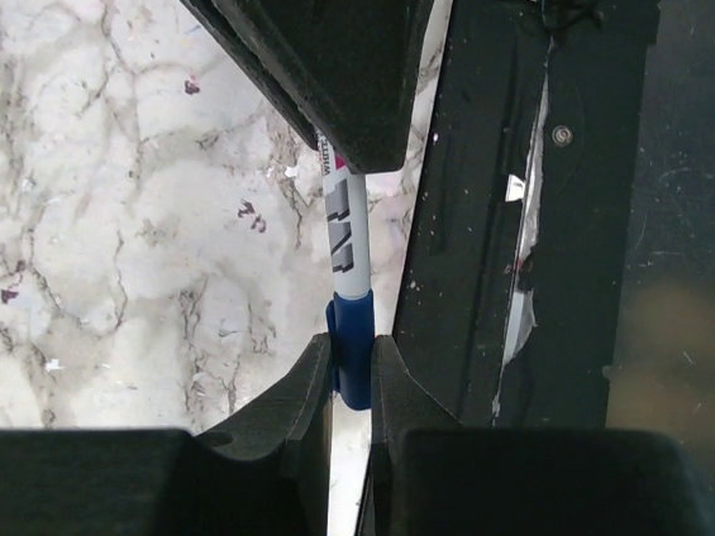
### Compute the depth of pixel (x=303, y=386) in camera coordinates.
It's roughly 101 millimetres from the lens.

### For the log: distance between pixel (x=153, y=79) and pixel (x=653, y=127)?
roughly 295 millimetres

### I'd like the distance from the camera to pixel (x=653, y=127).
Its depth is about 290 millimetres.

### Can you see whether pixel (x=153, y=79) or pixel (x=406, y=87) is farther from the camera?
Pixel (x=153, y=79).

### Has pixel (x=449, y=152) got more than 700 millimetres of space between it and the camera? Return a boolean.
False

### Please report the distance between the lens and pixel (x=98, y=134).
Roughly 287 millimetres from the viewpoint.

### Work out how far pixel (x=339, y=443) is from the camera's viewpoint.
265 millimetres or so.

### Find the distance between pixel (x=98, y=134) and pixel (x=406, y=87).
My estimate is 245 millimetres.

